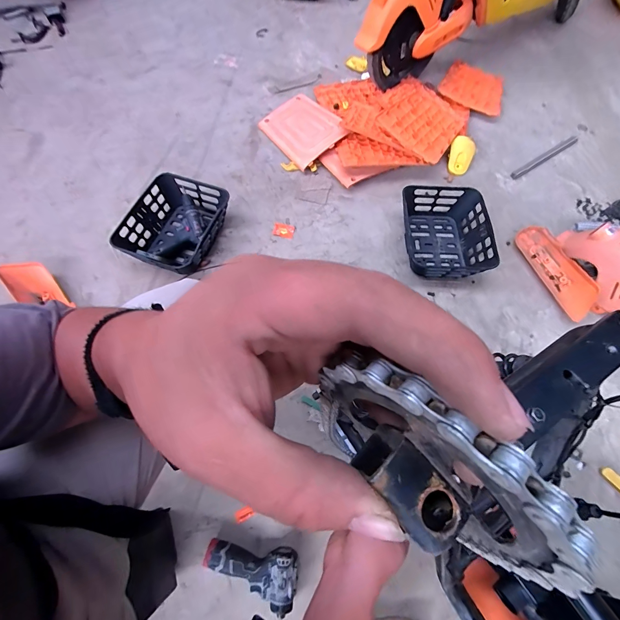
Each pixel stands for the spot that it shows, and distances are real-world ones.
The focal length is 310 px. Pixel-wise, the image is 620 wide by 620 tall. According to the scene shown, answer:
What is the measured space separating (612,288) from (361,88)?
4.125 feet

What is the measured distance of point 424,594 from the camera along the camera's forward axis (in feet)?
2.233

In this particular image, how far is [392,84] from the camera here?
4.595ft

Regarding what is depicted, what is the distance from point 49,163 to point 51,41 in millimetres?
961

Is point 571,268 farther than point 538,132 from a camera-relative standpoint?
No

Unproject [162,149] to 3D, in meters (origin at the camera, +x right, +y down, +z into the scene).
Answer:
(-0.621, -0.677, 1.310)

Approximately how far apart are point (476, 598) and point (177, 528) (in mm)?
621

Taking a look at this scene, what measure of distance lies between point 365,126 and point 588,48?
135.6cm

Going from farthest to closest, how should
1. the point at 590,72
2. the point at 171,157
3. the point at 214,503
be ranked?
1. the point at 590,72
2. the point at 171,157
3. the point at 214,503

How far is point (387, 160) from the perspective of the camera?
3.755 ft

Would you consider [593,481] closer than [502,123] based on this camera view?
Yes

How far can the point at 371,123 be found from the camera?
1.217 meters

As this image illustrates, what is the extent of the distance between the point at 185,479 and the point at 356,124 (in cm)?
128.8

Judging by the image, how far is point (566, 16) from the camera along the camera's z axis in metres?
1.564

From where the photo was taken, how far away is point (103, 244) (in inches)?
40.41

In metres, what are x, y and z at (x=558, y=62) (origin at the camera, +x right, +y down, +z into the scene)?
(1.195, -1.191, 1.498)

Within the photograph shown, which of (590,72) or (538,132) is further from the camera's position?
(590,72)

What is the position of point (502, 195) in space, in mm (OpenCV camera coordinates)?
(713, -423, 1153)

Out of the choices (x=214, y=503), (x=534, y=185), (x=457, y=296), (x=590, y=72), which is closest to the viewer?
(x=214, y=503)

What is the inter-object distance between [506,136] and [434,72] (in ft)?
1.900

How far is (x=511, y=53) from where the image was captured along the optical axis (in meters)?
1.531

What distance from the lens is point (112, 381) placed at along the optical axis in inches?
8.32

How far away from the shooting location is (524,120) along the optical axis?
4.281 ft
